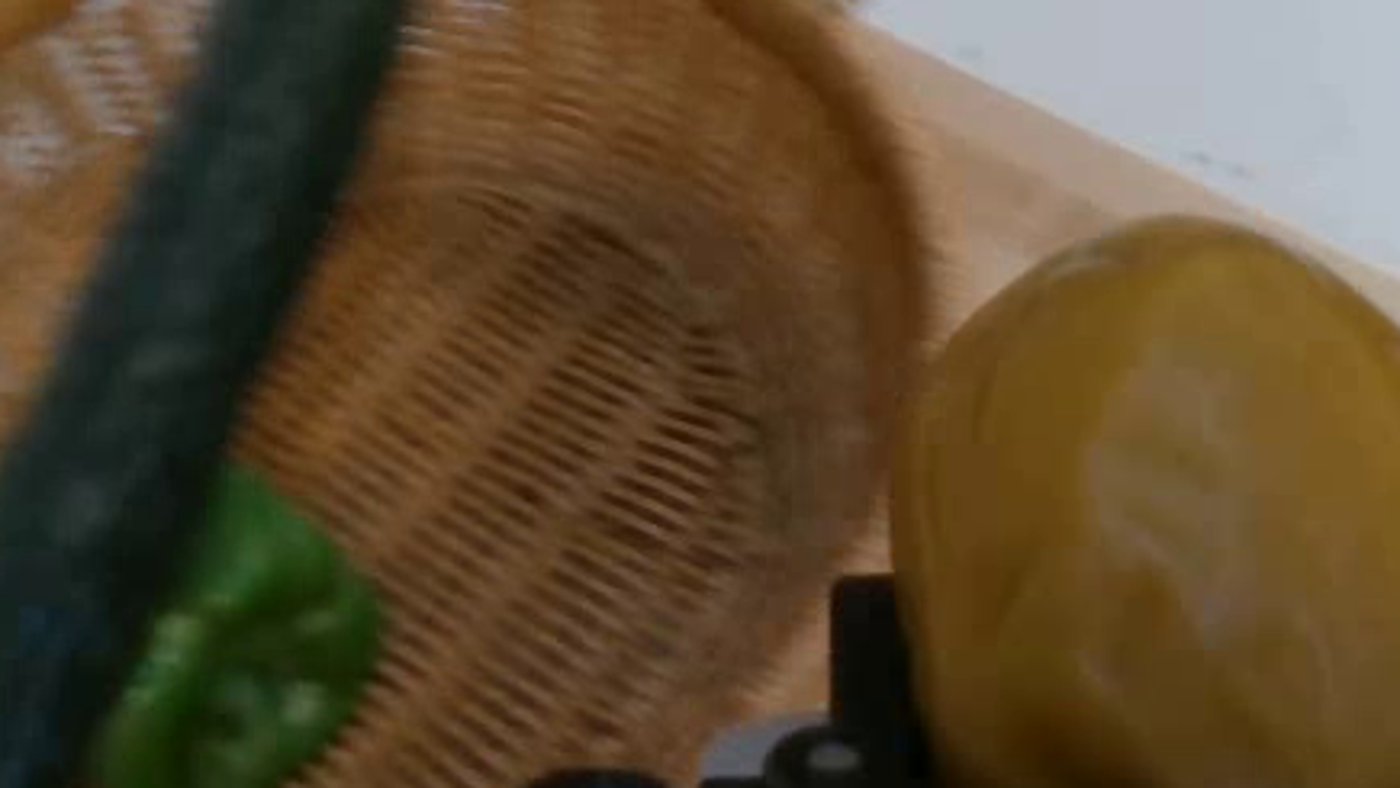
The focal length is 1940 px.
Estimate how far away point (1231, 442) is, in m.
0.150
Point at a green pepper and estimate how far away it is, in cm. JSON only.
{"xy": [242, 657], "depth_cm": 37.8}
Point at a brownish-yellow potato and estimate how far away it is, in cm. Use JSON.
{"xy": [1202, 586], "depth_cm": 14.5}
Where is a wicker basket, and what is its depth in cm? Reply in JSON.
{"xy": [635, 377], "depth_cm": 45.9}
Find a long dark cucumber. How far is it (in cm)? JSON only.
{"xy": [130, 410], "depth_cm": 34.0}
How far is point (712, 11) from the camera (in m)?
0.454
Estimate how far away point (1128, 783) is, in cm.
14.3
